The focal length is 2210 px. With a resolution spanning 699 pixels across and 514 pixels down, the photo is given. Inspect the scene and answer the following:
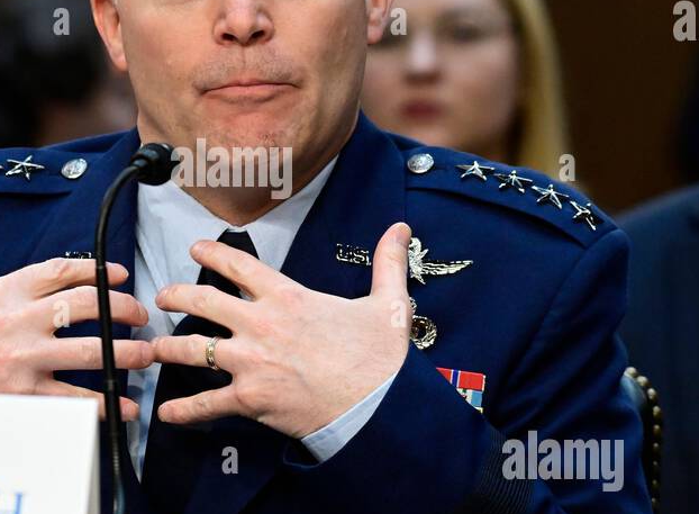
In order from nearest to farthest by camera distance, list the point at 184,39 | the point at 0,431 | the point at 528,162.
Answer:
the point at 0,431 → the point at 184,39 → the point at 528,162

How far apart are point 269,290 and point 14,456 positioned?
1.09 feet

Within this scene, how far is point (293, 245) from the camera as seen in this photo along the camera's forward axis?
243 cm

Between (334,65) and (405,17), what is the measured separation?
5.84ft

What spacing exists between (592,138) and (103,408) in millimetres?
5500

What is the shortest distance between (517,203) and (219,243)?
1.63 feet

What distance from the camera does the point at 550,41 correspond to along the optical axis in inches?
166

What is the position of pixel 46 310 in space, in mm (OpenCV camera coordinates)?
(-290, 52, 2102)

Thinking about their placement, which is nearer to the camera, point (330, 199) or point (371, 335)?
point (371, 335)

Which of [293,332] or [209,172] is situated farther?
[209,172]

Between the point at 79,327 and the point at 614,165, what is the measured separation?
5.24 metres

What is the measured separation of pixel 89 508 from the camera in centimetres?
178

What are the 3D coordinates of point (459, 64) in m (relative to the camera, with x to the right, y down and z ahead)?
(0.20, -0.36, 4.10)

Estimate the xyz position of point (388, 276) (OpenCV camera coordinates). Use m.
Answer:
(0.04, 0.02, 2.11)

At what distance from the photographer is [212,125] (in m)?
2.33

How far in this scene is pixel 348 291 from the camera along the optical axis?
2418 mm

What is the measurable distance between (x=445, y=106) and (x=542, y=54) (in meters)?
0.25

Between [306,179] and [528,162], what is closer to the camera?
[306,179]

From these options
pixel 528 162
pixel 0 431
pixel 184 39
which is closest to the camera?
pixel 0 431

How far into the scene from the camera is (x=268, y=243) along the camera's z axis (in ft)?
8.06

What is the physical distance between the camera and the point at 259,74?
7.62 ft

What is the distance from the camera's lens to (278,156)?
2375mm

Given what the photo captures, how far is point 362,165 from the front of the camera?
8.20ft
